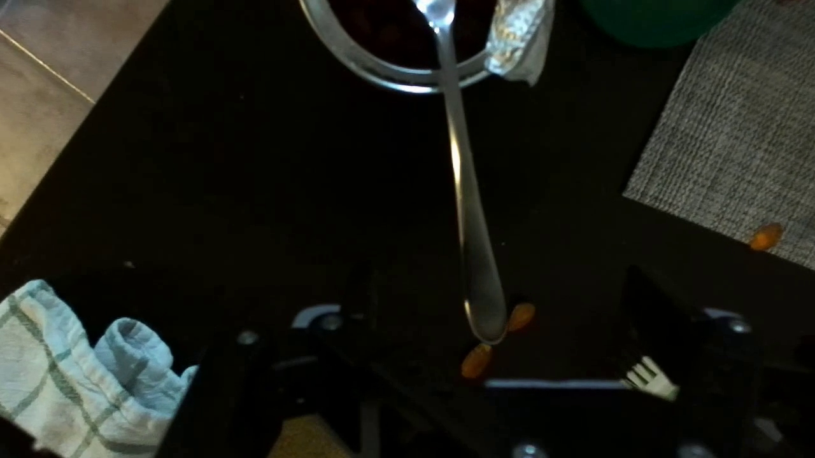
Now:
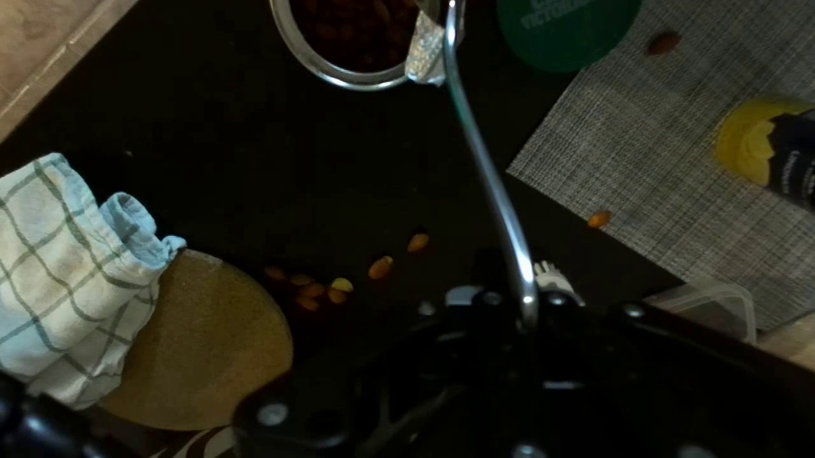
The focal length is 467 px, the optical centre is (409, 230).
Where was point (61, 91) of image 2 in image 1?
[40, 200]
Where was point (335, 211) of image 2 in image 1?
[404, 293]
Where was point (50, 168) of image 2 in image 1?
[27, 301]
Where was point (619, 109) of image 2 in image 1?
[760, 81]
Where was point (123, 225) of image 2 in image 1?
[126, 362]
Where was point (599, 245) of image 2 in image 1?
[772, 276]
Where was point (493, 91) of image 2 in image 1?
[586, 92]
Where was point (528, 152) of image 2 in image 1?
[648, 163]
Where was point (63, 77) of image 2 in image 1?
[41, 182]
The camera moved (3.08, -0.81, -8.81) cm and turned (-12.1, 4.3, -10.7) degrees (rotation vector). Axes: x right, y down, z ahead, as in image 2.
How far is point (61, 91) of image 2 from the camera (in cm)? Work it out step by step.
Same point in image 1: (40, 200)
Lens distortion: small
Corrected for the turn = (40, 200) rotated by (12.1, -4.3, 10.7) degrees = (-20, 11)
Shift in x = -20 − 61 = -81 px
Pixels from centre = -20 − 409 = -429 px
Depth = (focal length × move right − pixels from centre × move ahead) ÷ shift = (467 × 3.08 − (-429) × (-8.81)) ÷ (-81) = (1438.36 − 3779.49) ÷ (-81) = -2341.13 ÷ (-81) = 28.9 cm
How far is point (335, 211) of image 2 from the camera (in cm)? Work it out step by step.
Same point in image 1: (404, 293)
Lens distortion: small
Corrected for the turn = (404, 293) rotated by (12.1, -4.3, 10.7) degrees = (367, 189)
Shift in x = 367 − 335 = 32 px
Pixels from centre = 367 − 409 = -42 px
Depth = (focal length × move right − pixels from centre × move ahead) ÷ shift = (467 × 3.08 − (-42) × (-8.81)) ÷ 32 = (1438.36 − 370.02) ÷ 32 = 1068.34 ÷ 32 = 33.4 cm
